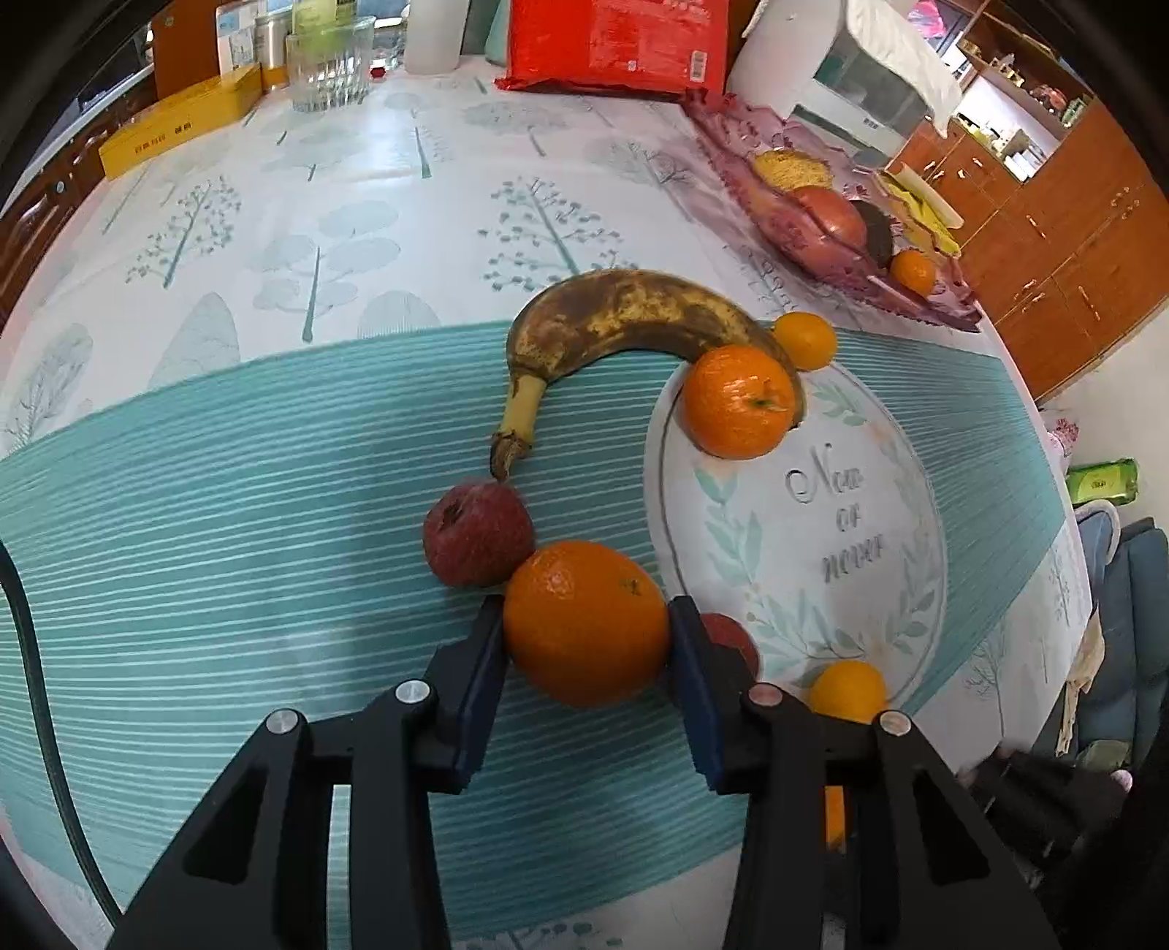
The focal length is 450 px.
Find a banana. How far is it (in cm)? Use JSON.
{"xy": [586, 318], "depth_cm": 15.9}
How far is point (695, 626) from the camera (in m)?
0.100
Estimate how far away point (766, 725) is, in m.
0.067
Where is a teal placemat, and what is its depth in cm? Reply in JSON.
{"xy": [217, 549], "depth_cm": 11.8}
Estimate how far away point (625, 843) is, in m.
0.118
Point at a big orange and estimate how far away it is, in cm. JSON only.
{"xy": [586, 625], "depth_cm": 10.1}
